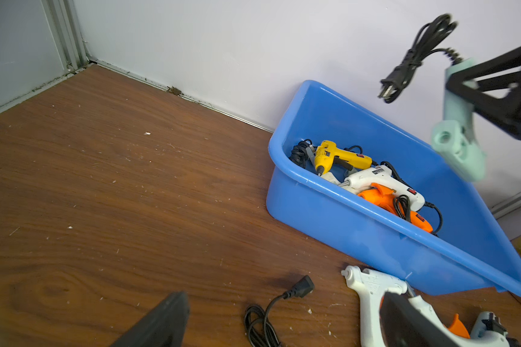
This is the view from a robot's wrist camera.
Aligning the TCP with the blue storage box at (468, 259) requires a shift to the right.
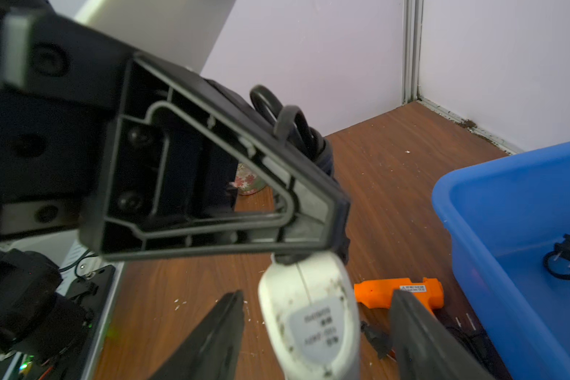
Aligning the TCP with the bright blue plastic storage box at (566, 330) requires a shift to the right.
